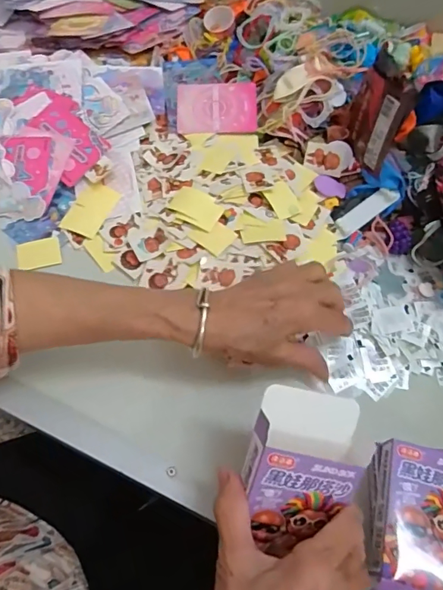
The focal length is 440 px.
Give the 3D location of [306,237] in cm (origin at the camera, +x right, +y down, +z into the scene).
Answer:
(8.4, -5.6, 43.7)

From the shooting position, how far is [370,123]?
1.414ft

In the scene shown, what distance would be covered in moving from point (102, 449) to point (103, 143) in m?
0.30

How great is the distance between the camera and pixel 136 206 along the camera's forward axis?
448 mm

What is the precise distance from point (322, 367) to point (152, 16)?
0.46 m

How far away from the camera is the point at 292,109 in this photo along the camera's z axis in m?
0.47

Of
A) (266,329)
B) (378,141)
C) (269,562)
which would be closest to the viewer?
(269,562)

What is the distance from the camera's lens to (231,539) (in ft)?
0.86

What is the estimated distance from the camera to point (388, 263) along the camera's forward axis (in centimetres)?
43.7

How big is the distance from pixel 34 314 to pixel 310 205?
0.29 meters

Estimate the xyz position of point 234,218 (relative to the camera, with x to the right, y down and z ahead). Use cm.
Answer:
(1.3, -7.4, 42.9)

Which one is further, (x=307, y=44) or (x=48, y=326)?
(x=307, y=44)

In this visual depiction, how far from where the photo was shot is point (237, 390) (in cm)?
37.2

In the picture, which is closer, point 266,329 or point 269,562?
point 269,562

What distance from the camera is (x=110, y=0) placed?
1.850 feet

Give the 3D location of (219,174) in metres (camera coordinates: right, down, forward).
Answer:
(-0.001, -0.123, 0.451)

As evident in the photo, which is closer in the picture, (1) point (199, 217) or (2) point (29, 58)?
(1) point (199, 217)

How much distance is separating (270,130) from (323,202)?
10.0 cm

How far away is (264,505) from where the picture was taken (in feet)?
0.90

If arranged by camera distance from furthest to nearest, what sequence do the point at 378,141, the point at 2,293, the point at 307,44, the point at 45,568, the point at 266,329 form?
the point at 307,44 > the point at 378,141 > the point at 45,568 > the point at 266,329 > the point at 2,293

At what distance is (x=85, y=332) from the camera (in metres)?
0.31

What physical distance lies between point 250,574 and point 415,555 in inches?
4.51

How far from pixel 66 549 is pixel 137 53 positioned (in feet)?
1.71
